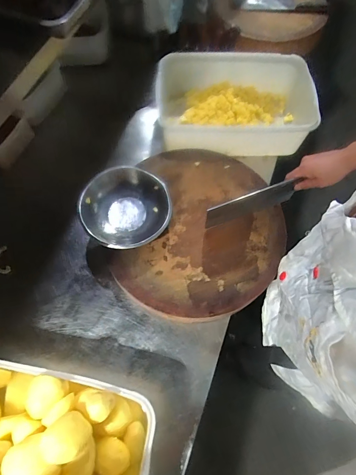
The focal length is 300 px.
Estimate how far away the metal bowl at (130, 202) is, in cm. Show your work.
Endpoints: (77, 207), (171, 207)
True span ≈ 22.0 cm
Span in the image = 171 - 77 = 94 px
Distance = focal length · true span / span in the image = 300 · 22.0 / 94 = 70.2 cm
